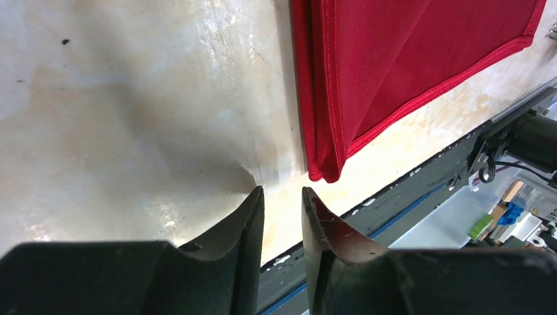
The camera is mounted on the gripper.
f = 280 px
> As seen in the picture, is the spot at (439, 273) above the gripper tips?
No.
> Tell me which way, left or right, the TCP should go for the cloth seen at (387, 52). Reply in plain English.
From the hand's current position, the cloth seen at (387, 52) is to the right.
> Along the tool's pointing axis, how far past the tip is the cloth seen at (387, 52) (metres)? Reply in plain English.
The axial distance from the jaws to the cloth seen at (387, 52) is 0.053 m.
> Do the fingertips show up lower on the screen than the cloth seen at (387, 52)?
Yes.
